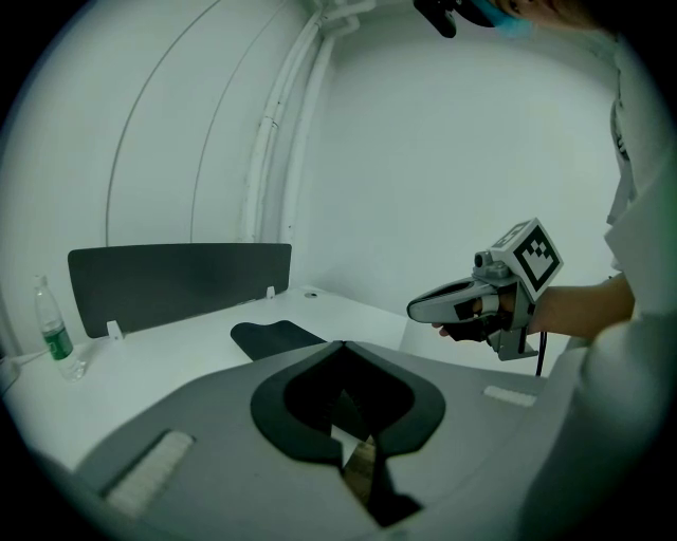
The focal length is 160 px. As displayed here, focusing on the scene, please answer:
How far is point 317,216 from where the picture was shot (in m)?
0.91

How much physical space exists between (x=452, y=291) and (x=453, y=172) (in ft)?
2.26

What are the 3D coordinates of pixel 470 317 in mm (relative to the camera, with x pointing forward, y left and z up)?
(146, -147, -56)

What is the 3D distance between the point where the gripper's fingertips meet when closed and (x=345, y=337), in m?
0.43

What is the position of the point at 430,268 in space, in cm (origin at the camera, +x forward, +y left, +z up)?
(66.7, -40.8, -0.3)

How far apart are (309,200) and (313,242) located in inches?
10.09

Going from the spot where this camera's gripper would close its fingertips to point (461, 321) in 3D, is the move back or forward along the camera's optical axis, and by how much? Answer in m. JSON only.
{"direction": "forward", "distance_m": 0.042}

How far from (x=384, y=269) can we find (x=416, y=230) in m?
0.24

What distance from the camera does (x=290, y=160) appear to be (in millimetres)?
705

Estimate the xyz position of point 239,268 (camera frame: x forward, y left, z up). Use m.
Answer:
(0.535, 0.372, -0.003)

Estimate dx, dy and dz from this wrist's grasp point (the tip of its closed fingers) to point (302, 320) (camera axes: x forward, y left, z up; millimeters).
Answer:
(449, 147, -140)

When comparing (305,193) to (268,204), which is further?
(305,193)

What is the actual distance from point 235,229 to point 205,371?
54.8cm

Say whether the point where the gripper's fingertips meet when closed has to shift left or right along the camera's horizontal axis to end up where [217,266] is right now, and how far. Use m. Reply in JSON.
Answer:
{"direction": "left", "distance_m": 0.419}

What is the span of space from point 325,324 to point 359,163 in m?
0.81

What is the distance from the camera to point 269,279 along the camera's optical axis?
0.67 metres

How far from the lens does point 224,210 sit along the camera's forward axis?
541 mm

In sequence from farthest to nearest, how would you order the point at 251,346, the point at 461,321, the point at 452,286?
the point at 251,346 > the point at 452,286 > the point at 461,321

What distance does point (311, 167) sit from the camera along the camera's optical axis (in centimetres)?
84.2

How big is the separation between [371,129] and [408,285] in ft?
2.81

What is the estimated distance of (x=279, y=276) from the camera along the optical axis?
2.375 feet

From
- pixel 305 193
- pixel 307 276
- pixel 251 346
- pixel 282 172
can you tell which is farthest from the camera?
pixel 307 276

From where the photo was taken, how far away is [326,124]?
80.9 cm

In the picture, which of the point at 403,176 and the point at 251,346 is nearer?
the point at 251,346

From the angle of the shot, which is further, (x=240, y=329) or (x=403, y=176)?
(x=403, y=176)

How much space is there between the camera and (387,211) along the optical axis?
726 millimetres

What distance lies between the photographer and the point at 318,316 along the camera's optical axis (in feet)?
2.01
